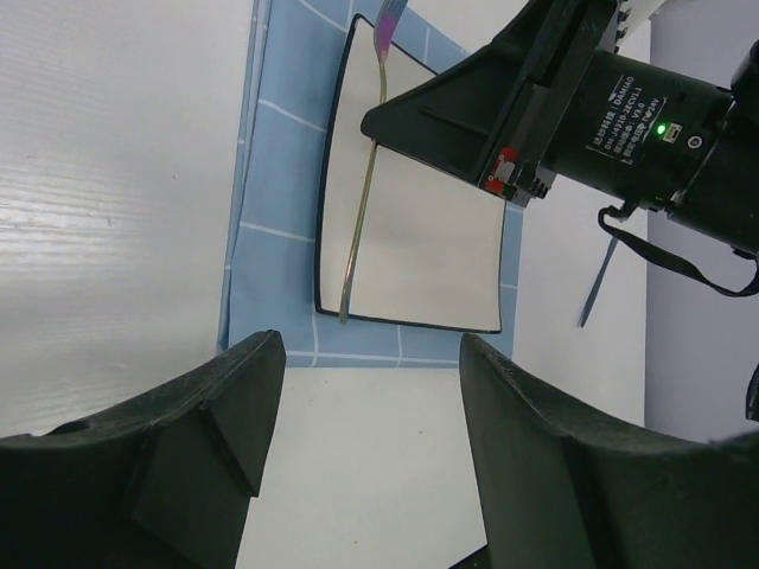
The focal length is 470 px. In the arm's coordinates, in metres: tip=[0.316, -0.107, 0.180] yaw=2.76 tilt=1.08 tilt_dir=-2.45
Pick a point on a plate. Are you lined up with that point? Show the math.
Plate: pixel (427, 248)
Where the gripper would land if lowered straight down: (189, 313)
Error right in the image ~ 0.190 m
Error up in the image ~ 0.050 m
Image right, in the arm's axes = (cos(yaw), sin(yaw)) = (cos(2.76), sin(2.76)) = (-0.928, 0.372)
Image up, in the arm's axes = (-sin(yaw), cos(yaw)) = (-0.372, -0.928)
Move = error right * image right + error up * image up = 0.190 * (-0.928, 0.372) + 0.050 * (-0.372, -0.928) = (-0.195, 0.024) m
Target = tip + move = (0.316, -0.107) + (-0.195, 0.024) = (0.121, -0.083) m
Distance to move = sqrt((-0.195)**2 + 0.024**2) = 0.196 m
Lined up (within 0.02 m)? 0.196 >= 0.02, so no
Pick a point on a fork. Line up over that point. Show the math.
Fork: pixel (359, 225)
Where the gripper would land if lowered straight down: (189, 313)
Error right in the image ~ 0.119 m
Error up in the image ~ 0.063 m
Image right, in the arm's axes = (cos(yaw), sin(yaw)) = (cos(2.76), sin(2.76)) = (-0.928, 0.372)
Image up, in the arm's axes = (-sin(yaw), cos(yaw)) = (-0.372, -0.928)
Move = error right * image right + error up * image up = 0.119 * (-0.928, 0.372) + 0.063 * (-0.372, -0.928) = (-0.134, -0.014) m
Target = tip + move = (0.316, -0.107) + (-0.134, -0.014) = (0.182, -0.121) m
Distance to move = sqrt((-0.134)**2 + (-0.014)**2) = 0.135 m
Lined up before moving (within 0.02 m)? 0.135 >= 0.02, so no
